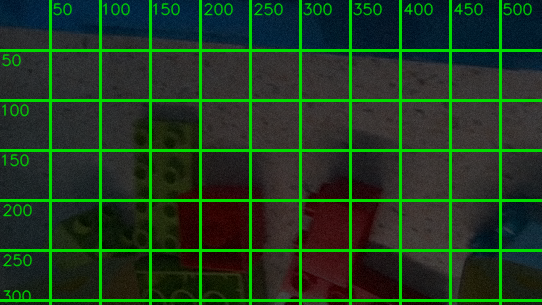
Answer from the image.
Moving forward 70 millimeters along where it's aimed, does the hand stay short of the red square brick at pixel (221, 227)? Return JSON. {"answer": true}
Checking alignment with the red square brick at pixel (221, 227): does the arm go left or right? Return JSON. {"answer": "left"}
